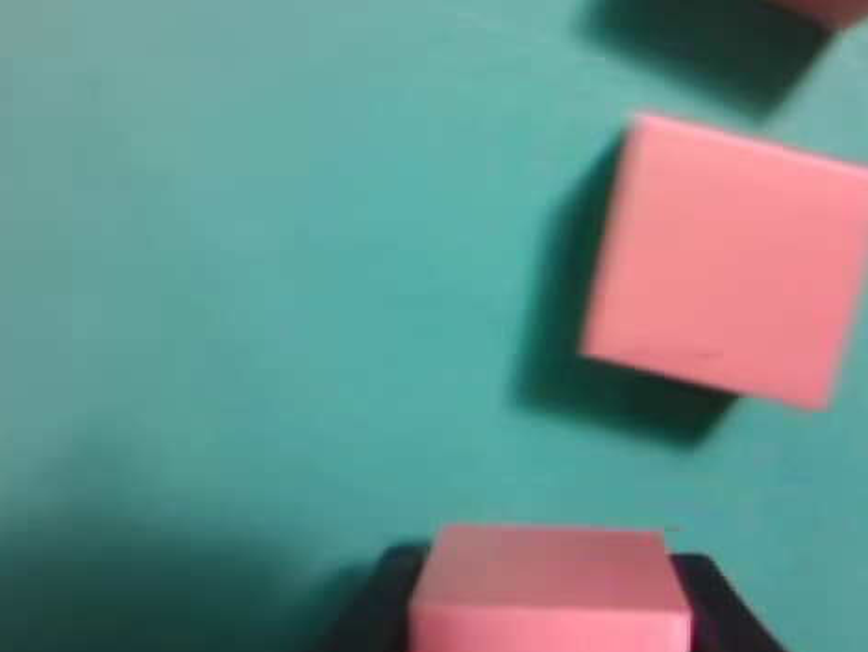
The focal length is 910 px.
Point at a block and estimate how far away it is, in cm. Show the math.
Location: (741, 239)
Edge pixels: (606, 231), (859, 295)
Size in the image = √((859 − 606)² + (295 − 231)²) = 261 px
Real size ≈ 3.4 cm
Depth = focal length × real size / size in the image = 910 × 3.4 / 261 = 11.9 cm
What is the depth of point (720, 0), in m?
0.135
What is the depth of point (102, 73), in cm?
14.1
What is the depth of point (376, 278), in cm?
14.7
